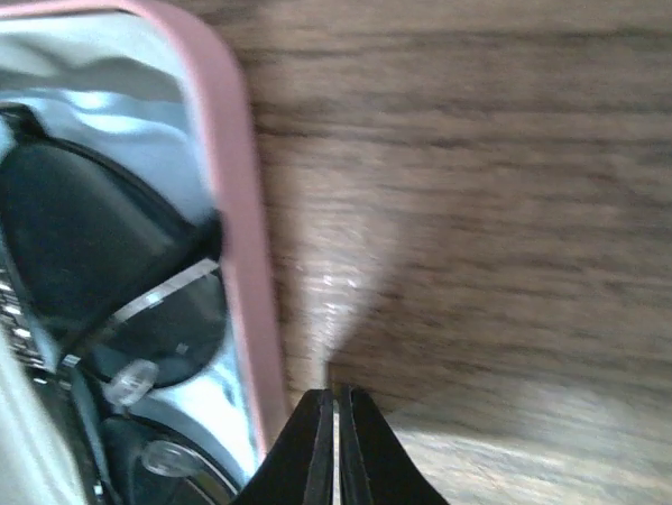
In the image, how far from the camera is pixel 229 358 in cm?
9.4

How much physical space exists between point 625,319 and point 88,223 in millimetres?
104

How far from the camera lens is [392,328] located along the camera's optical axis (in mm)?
85

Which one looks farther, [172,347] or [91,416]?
[91,416]

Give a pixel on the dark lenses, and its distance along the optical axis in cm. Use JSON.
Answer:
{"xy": [77, 267], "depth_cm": 10.1}

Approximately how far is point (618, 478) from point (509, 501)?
0.022 m

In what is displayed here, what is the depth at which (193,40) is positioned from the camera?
68mm

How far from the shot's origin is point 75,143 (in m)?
0.090

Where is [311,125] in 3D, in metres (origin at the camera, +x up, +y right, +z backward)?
(0.022, -0.004, -0.074)

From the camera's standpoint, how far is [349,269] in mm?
83

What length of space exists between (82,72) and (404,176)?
0.065 meters

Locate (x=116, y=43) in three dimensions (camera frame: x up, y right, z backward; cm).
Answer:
(3.7, -3.9, -7.7)

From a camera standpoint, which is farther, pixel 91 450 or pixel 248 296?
pixel 91 450

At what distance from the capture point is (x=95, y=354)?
0.109m

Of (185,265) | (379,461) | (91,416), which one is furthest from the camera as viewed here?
(91,416)

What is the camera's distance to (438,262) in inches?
3.01

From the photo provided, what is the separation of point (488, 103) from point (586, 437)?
2.48 inches

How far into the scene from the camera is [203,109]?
0.069m
